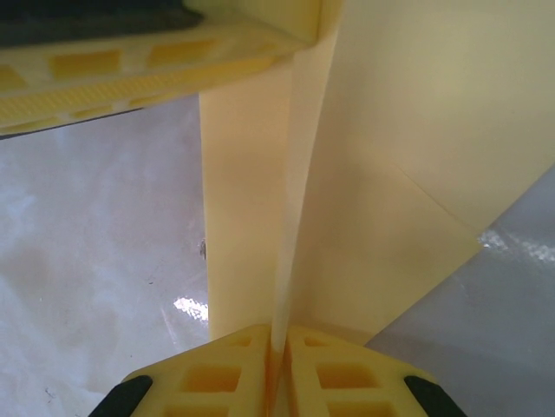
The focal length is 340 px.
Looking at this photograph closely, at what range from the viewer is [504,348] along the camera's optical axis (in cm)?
7.7

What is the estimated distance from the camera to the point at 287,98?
0.296 ft

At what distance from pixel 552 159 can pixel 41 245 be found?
153 mm

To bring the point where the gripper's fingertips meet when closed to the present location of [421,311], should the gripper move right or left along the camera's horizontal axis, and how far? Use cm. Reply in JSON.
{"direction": "right", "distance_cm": 3.4}

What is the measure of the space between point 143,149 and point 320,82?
5.8 centimetres

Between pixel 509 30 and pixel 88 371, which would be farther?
pixel 88 371

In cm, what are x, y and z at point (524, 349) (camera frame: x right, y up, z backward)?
(5.6, -3.1, -7.6)

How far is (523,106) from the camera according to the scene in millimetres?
73

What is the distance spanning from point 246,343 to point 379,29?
8.1cm

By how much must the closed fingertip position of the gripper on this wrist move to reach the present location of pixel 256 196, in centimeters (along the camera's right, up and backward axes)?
(-0.7, 4.0, 0.0)

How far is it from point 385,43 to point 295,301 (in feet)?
0.225

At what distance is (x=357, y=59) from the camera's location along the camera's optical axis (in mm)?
84

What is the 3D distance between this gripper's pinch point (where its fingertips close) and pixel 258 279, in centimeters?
1.8

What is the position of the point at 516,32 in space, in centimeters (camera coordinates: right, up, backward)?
(5.2, 3.9, -7.3)

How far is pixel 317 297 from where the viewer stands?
0.293 ft

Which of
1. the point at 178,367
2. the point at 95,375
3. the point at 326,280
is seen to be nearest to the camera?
the point at 178,367

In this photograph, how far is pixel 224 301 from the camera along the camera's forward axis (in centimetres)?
9.8

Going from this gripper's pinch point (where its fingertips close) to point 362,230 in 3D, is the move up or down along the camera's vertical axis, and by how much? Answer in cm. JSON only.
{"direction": "up", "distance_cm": 3.1}

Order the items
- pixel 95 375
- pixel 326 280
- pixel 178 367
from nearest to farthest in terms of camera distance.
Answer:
pixel 178 367, pixel 326 280, pixel 95 375

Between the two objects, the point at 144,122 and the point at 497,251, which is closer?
the point at 497,251

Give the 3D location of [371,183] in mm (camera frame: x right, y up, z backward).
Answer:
(23, 7, -84)

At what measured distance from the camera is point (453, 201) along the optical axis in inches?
3.08

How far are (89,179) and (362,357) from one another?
0.100 m

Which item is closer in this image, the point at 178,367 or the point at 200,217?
the point at 178,367

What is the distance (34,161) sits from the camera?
12.1 cm

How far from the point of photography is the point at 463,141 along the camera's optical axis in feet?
0.252

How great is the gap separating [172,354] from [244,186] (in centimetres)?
5.7
